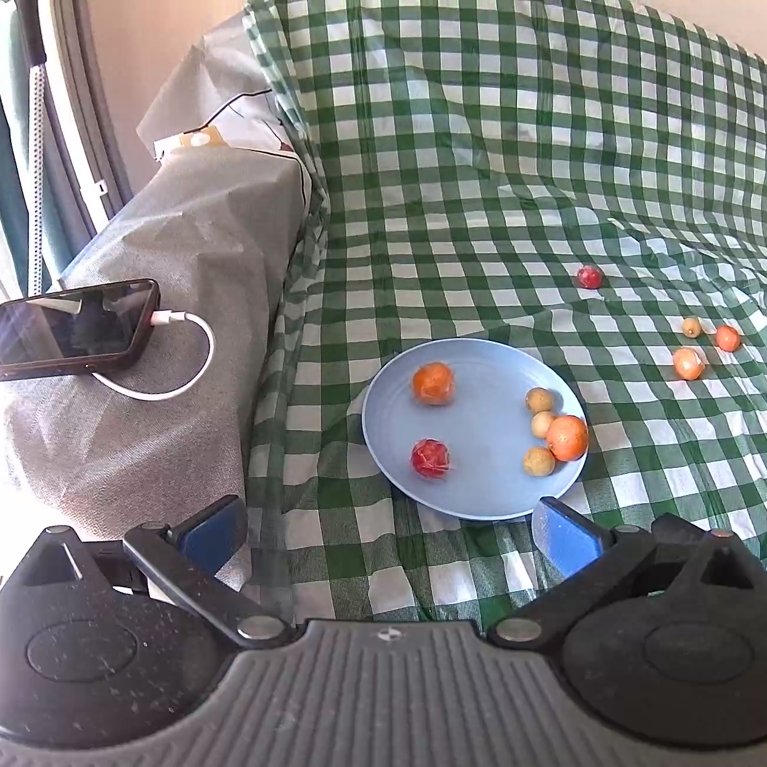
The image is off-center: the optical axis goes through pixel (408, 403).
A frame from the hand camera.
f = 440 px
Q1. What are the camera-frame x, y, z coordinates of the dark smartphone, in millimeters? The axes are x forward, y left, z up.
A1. (230, 186, 41)

